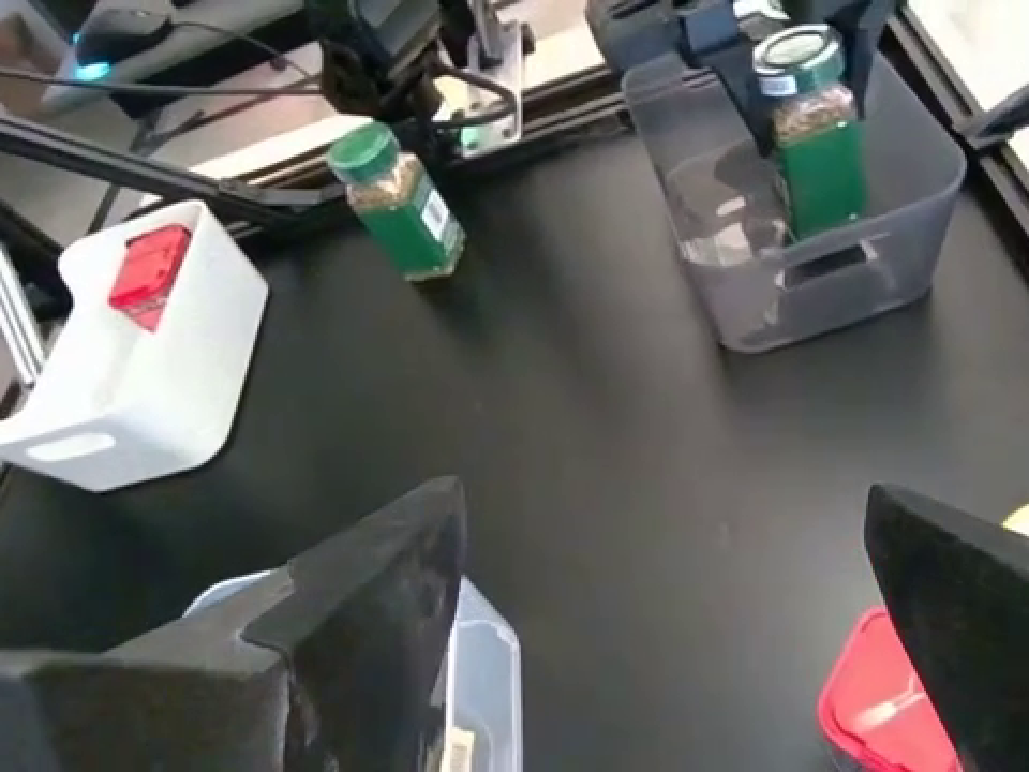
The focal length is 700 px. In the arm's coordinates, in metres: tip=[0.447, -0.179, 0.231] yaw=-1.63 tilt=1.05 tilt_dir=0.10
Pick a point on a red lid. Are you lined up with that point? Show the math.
Red lid: pixel (880, 719)
Where the gripper would land if it went straight down: below the picture
Error right in the picture ~ 0.036 m
Error up in the picture ~ -0.001 m
Picture right, in the arm's axes = (cos(yaw), sin(yaw)) = (cos(-1.63), sin(-1.63)) = (-0.059, -0.998)
Picture up, in the arm's axes = (-sin(yaw), cos(yaw)) = (0.998, -0.059)
Move = error right * picture right + error up * picture up = 0.036 * (-0.059, -0.998) + (-0.001) * (0.998, -0.059) = (-0.003, -0.036) m
New position = tip + move = (0.447, -0.179) + (-0.003, -0.036) = (0.444, -0.215) m
Length of the move = sqrt((-0.003)**2 + (-0.036)**2) = 0.036 m
Lined up (within 0.02 m)? 0.036 >= 0.02, so no
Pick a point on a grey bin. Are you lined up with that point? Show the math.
Grey bin: pixel (783, 292)
Where the gripper would land if it went straight down: below the picture
Error right in the picture ~ 0.038 m
Error up in the picture ~ 0.208 m
Picture right, in the arm's axes = (cos(yaw), sin(yaw)) = (cos(-1.63), sin(-1.63)) = (-0.059, -0.998)
Picture up, in the arm's axes = (-sin(yaw), cos(yaw)) = (0.998, -0.059)
Move = error right * picture right + error up * picture up = 0.038 * (-0.059, -0.998) + 0.208 * (0.998, -0.059) = (0.205, -0.050) m
New position = tip + move = (0.447, -0.179) + (0.205, -0.050) = (0.652, -0.229) m
Length of the move = sqrt(0.205**2 + (-0.050)**2) = 0.211 m
Lined up (within 0.02 m)? 0.211 >= 0.02, so no
